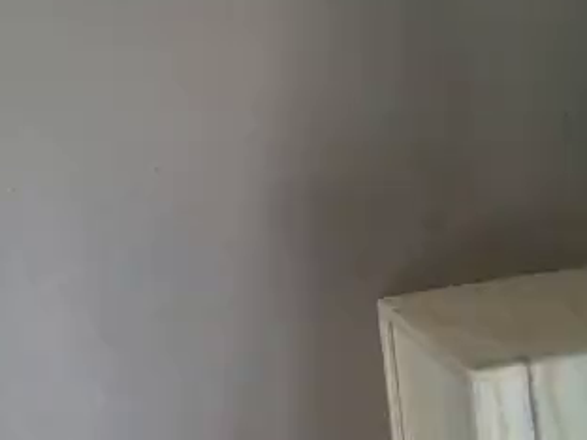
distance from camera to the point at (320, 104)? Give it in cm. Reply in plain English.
The z-distance from the camera to the point at (320, 104) is 55.2 cm.

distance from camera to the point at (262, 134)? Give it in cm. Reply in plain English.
The z-distance from the camera to the point at (262, 134) is 54.8 cm.

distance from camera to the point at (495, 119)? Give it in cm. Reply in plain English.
The z-distance from the camera to the point at (495, 119) is 56.8 cm.

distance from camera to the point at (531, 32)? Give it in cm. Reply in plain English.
The z-distance from the camera to the point at (531, 32) is 56.7 cm.

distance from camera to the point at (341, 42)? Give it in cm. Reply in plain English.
The z-distance from the camera to the point at (341, 42) is 55.1 cm.

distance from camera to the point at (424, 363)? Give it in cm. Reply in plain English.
The z-distance from the camera to the point at (424, 363) is 44.9 cm.

